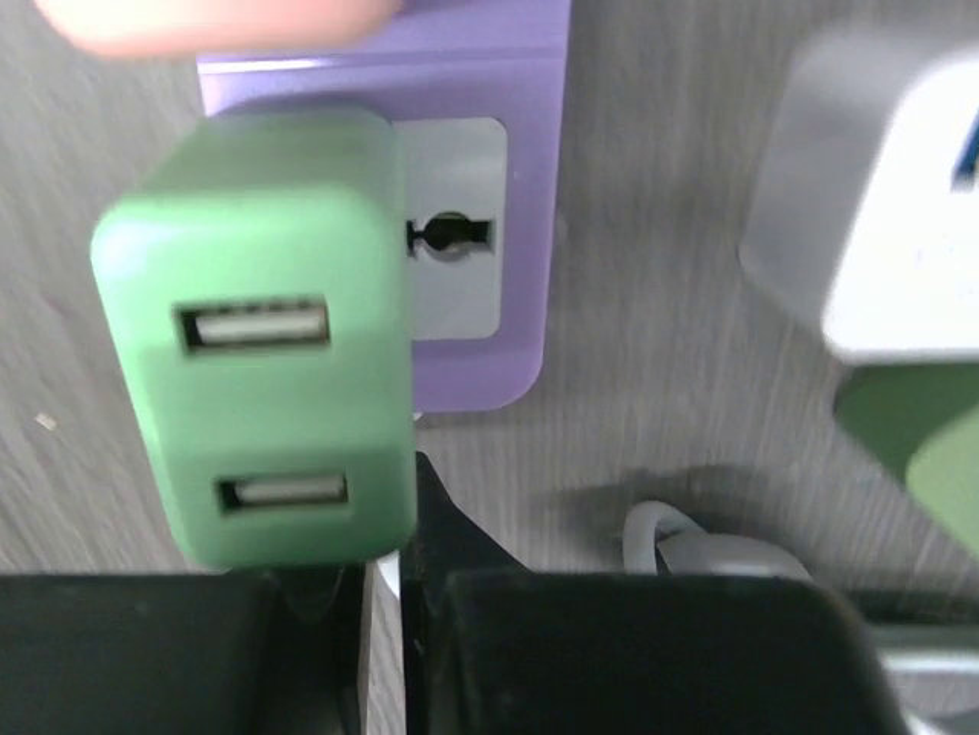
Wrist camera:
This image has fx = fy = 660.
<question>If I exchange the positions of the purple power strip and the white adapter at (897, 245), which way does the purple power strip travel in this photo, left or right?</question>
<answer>Right</answer>
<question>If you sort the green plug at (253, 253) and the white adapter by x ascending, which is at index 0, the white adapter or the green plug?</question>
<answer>The green plug</answer>
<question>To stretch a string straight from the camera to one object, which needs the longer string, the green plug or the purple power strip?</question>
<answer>The purple power strip</answer>
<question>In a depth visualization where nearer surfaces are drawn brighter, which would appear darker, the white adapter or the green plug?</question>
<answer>The white adapter</answer>
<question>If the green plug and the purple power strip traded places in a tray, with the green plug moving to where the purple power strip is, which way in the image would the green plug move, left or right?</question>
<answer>Right</answer>
